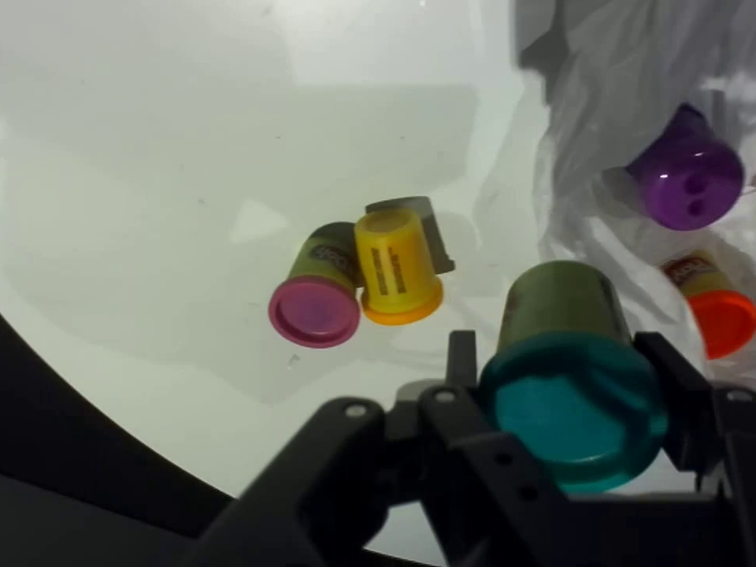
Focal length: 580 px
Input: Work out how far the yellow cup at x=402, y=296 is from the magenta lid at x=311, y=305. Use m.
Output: 0.051 m.
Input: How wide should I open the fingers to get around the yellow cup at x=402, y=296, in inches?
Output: 1.6 in.
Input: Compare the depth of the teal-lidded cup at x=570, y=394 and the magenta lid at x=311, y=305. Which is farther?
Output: The magenta lid.
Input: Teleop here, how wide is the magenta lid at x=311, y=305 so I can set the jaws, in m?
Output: 0.049 m.
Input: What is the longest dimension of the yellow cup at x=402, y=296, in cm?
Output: 6.6 cm.
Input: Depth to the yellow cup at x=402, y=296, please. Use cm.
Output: 32.9 cm.
